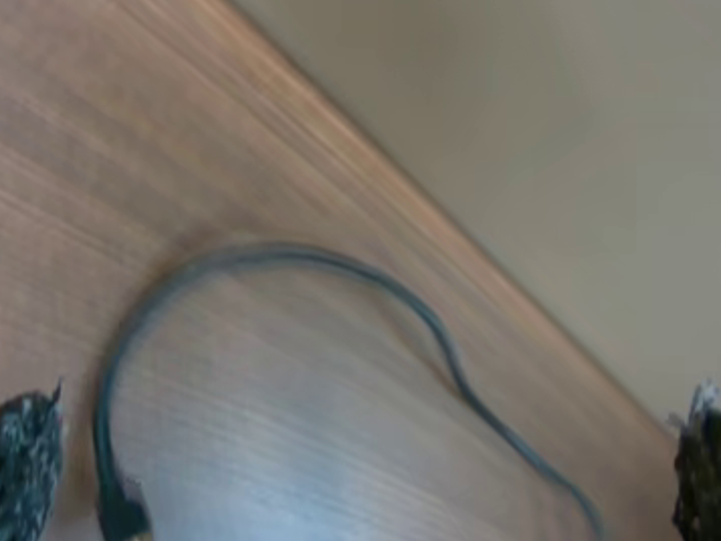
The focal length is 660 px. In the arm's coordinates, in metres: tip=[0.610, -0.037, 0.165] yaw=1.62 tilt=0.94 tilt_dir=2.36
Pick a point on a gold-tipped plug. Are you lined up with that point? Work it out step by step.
Gold-tipped plug: pixel (132, 529)
Spot straight below the gripper: (7, 345)
Gap right in the image: about 0.041 m
Gap up in the image: about -0.065 m
Image right, in the arm's axes = (cos(yaw), sin(yaw)) = (cos(1.62), sin(1.62)) = (-0.049, 0.999)
Image up, in the arm's axes = (-sin(yaw), cos(yaw)) = (-0.999, -0.049)
Move = gap right * image right + gap up * image up = 0.041 * (-0.049, 0.999) + (-0.065) * (-0.999, -0.049) = (0.063, 0.044) m
Target = tip + move = (0.610, -0.037) + (0.063, 0.044) = (0.673, 0.007) m
Length of the move = sqrt(0.063^2 + 0.044^2) = 0.077 m
Lined up (within 0.02 m)? 0.077 >= 0.02, so no
